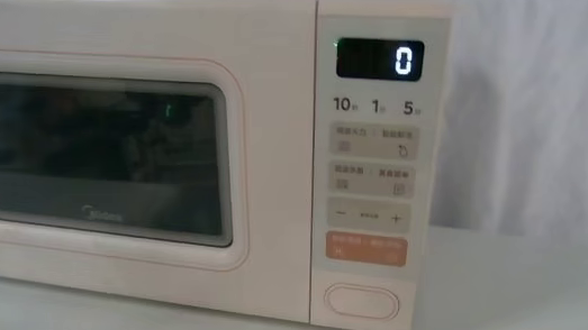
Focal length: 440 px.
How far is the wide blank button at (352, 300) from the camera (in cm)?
33.9
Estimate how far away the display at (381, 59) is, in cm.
26.7
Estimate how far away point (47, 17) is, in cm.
29.5
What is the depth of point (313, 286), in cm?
34.5
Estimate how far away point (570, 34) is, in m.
0.542
